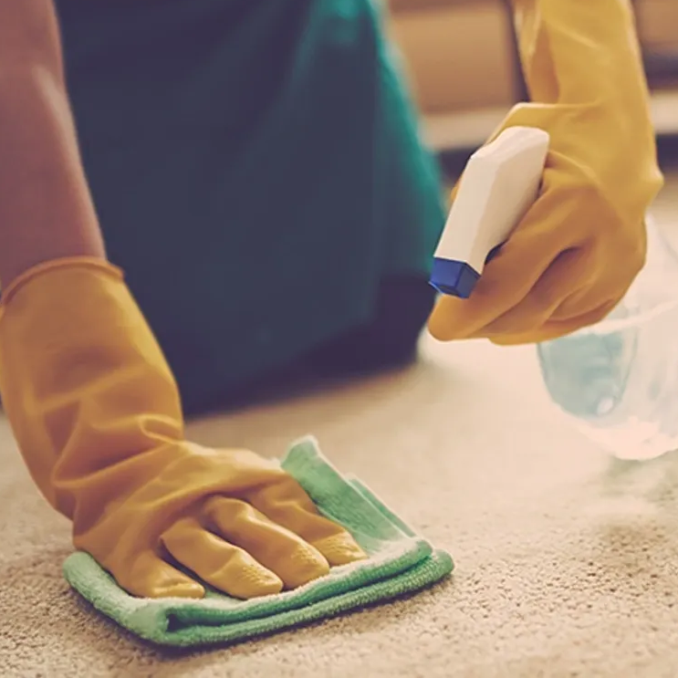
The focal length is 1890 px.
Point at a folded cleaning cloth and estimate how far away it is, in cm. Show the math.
Location: (297, 605)
Edge pixels: (101, 612), (424, 538)
Size in pixels = √((424 - 101)² + (612 - 538)²) = 331 px
True size ≈ 17.3 cm
Depth = focal length × true size / size in pixels = 1890 × 17.3 / 331 = 98.8 cm
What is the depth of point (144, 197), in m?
1.433
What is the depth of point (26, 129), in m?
1.082
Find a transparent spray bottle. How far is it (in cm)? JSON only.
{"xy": [610, 355], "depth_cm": 115.2}
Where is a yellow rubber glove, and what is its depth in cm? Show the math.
Location: (140, 447)
Edge pixels: (0, 300), (276, 591)
Size in pixels = √((276 - 0)² + (591 - 300)²) = 401 px
True size ≈ 22.2 cm
Depth = focal length × true size / size in pixels = 1890 × 22.2 / 401 = 104.6 cm
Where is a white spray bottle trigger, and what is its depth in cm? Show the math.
Location: (489, 206)
Edge pixels: (440, 292), (533, 127)
Size in pixels = √((533 - 440)² + (292 - 127)²) = 189 px
True size ≈ 9.4 cm
Depth = focal length × true size / size in pixels = 1890 × 9.4 / 189 = 94.0 cm
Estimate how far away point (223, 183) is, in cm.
144.2
